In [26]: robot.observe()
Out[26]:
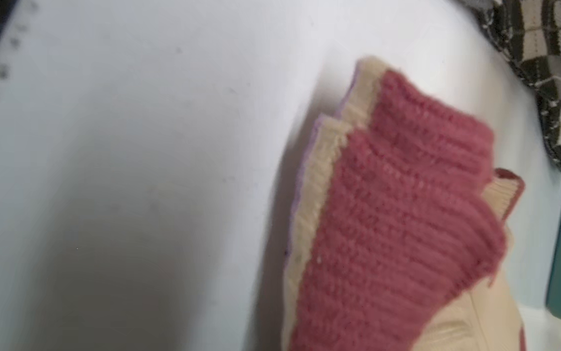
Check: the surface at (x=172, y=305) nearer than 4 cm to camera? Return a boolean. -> false
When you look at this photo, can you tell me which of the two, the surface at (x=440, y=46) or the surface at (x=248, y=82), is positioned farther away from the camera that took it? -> the surface at (x=440, y=46)
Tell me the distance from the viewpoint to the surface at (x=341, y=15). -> 9.6 cm
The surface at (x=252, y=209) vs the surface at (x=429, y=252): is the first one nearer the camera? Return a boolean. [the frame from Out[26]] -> false
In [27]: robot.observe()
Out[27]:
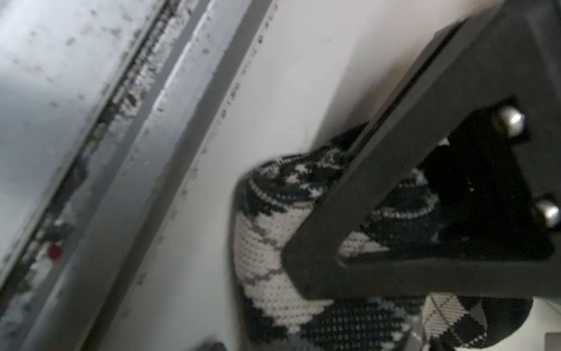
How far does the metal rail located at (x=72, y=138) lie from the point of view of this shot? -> 7.6 cm
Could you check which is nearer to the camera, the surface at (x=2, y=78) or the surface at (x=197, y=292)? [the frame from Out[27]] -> the surface at (x=2, y=78)
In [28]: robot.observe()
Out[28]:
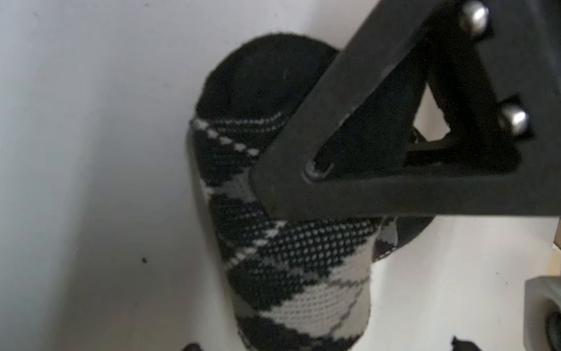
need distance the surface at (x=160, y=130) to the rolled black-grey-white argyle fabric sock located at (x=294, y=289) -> 5.8 cm
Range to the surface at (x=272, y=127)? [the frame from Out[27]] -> 10.6 cm
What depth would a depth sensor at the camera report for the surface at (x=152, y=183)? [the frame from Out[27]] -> 8.7 cm
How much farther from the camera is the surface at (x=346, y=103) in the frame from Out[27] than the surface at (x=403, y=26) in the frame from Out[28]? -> 5.9 cm
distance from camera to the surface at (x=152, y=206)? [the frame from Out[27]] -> 9.0 cm
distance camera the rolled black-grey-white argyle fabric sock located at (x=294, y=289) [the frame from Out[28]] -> 9.2 cm
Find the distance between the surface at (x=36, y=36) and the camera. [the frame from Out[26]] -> 6.0 cm
